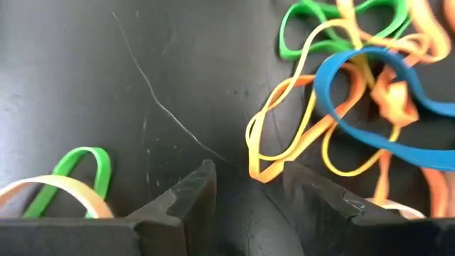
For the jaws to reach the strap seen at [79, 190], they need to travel 8 cm left, 1 cm down and 0 cm back.
